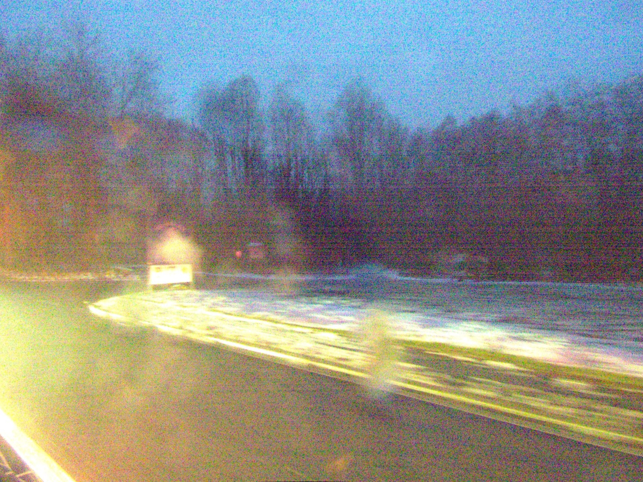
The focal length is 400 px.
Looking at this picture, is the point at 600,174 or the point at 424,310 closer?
the point at 424,310

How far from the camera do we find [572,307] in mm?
12170

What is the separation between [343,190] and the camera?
62678mm

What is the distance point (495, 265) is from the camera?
4272cm

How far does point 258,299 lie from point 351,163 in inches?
1405

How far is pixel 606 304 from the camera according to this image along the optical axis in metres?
13.7

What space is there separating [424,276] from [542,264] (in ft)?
85.7

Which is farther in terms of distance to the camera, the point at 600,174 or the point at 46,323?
the point at 600,174

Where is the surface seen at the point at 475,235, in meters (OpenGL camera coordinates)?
(17.77, 0.64, -47.05)

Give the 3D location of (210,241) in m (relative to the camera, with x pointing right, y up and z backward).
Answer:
(-9.56, -0.02, -34.27)

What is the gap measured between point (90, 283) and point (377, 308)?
1770 centimetres

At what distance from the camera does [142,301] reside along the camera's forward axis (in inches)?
451

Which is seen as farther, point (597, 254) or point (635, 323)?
point (597, 254)

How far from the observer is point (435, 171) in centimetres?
4445

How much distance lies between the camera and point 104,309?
9.89 m

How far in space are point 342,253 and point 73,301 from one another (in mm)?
23534

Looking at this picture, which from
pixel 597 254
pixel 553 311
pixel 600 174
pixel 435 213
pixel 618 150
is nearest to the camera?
pixel 553 311

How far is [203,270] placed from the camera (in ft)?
113

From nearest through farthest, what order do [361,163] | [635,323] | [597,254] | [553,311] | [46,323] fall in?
[46,323]
[635,323]
[553,311]
[597,254]
[361,163]

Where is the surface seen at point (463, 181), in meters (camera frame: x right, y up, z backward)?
(16.32, 6.64, -46.73)

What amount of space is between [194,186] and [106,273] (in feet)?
110

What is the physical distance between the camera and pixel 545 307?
1205cm

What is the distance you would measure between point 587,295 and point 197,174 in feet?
185
